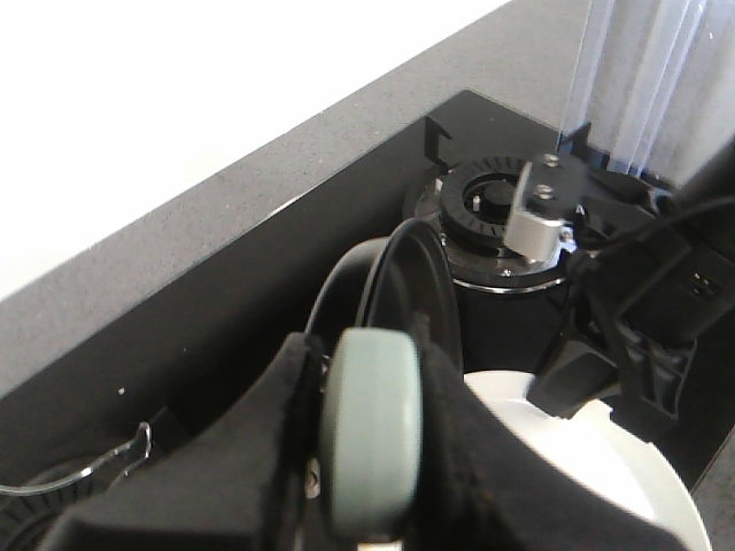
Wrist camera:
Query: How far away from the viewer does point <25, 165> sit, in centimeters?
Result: Approximately 48.3 centimeters.
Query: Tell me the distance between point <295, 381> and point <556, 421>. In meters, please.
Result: Approximately 0.309 meters.
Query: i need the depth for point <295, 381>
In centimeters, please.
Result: Approximately 9.9 centimeters.
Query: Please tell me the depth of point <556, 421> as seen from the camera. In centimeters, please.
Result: Approximately 36.4 centimeters.
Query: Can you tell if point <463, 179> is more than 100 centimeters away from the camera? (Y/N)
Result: N.
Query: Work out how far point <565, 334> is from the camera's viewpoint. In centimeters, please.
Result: Approximately 31.9 centimeters.
